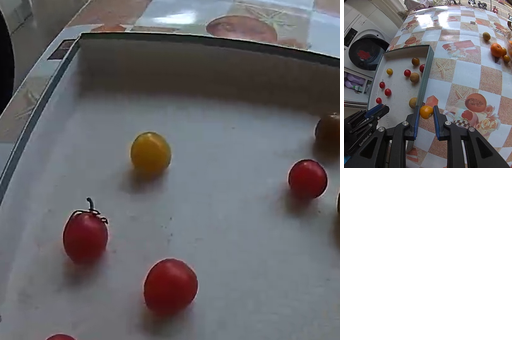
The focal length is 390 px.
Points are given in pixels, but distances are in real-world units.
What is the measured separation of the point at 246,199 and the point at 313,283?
0.06 meters

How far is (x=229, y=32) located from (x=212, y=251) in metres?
0.18

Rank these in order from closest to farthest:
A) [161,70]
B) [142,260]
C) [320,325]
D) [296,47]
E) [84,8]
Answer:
1. [320,325]
2. [142,260]
3. [161,70]
4. [296,47]
5. [84,8]

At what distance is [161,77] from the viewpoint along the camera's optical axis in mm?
251

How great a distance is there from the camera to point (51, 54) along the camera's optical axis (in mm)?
291

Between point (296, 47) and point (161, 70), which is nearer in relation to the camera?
point (161, 70)

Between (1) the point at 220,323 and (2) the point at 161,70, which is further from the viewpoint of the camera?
(2) the point at 161,70

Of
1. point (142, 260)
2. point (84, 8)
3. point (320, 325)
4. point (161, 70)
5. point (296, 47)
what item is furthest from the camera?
point (84, 8)

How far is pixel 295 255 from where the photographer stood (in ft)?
0.58

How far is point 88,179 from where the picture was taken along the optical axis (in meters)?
0.21

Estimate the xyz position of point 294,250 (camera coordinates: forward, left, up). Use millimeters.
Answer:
(179, -60, -38)

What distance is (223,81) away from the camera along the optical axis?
24.5 centimetres

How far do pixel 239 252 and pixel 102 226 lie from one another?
0.218 ft

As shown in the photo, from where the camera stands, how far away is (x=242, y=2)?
0.31 m

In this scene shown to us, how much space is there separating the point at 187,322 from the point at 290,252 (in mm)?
60

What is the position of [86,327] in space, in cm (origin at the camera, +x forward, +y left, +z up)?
(16.6, 4.1, -6.9)

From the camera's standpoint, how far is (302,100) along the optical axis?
0.24 metres

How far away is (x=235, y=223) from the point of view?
0.19m

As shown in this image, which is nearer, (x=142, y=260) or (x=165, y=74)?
(x=142, y=260)

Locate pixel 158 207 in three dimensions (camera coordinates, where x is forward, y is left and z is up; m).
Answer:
(0.198, 0.006, -0.019)

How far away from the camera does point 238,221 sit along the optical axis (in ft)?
0.62

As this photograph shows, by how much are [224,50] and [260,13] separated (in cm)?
10.1

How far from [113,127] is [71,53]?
5.6cm
